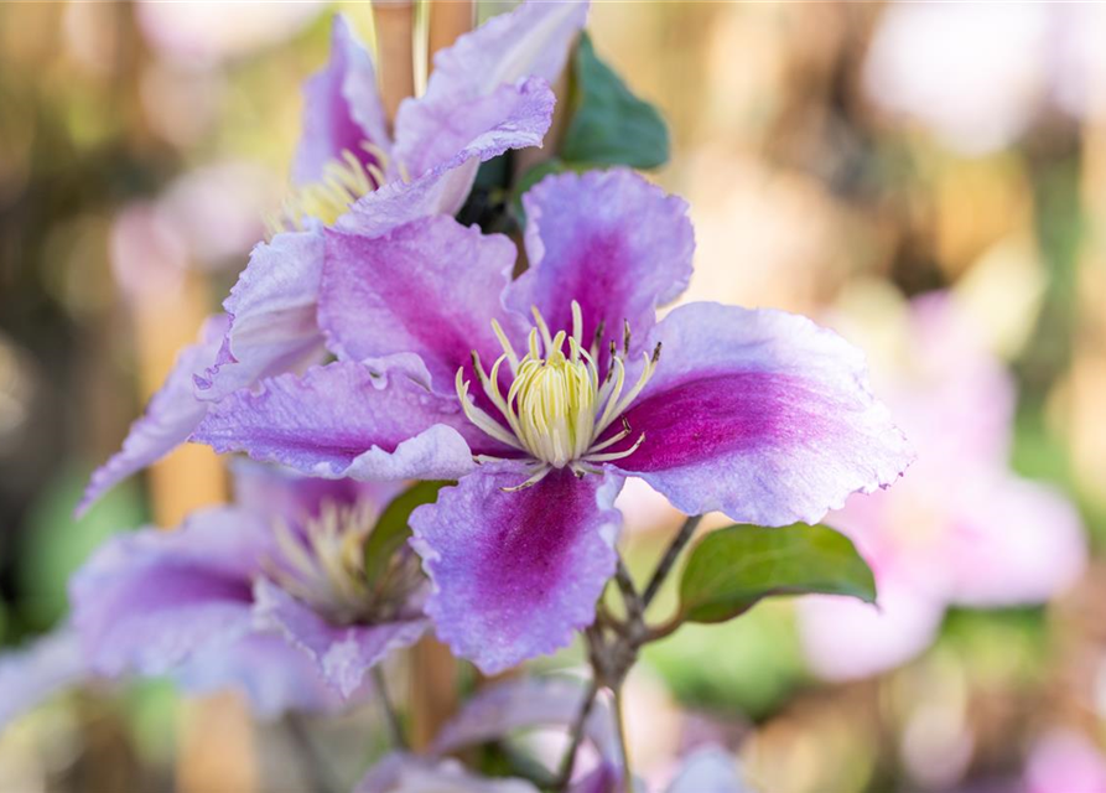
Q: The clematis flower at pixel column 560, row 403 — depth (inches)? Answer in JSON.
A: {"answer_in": 11.3}
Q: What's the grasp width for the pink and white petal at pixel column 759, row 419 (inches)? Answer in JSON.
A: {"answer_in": 1.3}
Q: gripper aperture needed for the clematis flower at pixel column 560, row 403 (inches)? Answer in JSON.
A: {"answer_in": 4.2}
